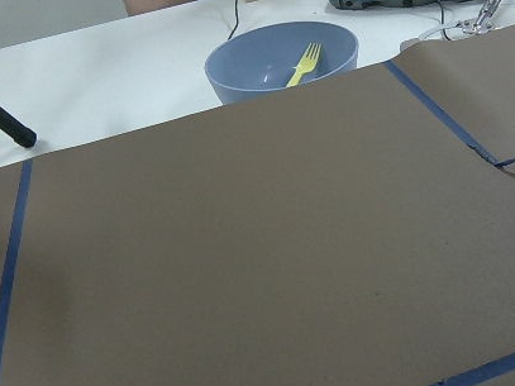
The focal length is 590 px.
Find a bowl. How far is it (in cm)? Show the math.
Position in the image: (253, 65)
Edge pixels: (207, 76), (354, 36)
Span in pixels = sqrt((354 - 207)**2 + (76 - 36)**2) = 152 px
Real span ~ 19.3 cm
Distance from the camera = focal length * real span / span in pixels = 590 * 19.3 / 152 = 74.9 cm
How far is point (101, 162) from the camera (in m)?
0.580
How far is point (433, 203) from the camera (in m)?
0.464
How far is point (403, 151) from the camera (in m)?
0.526
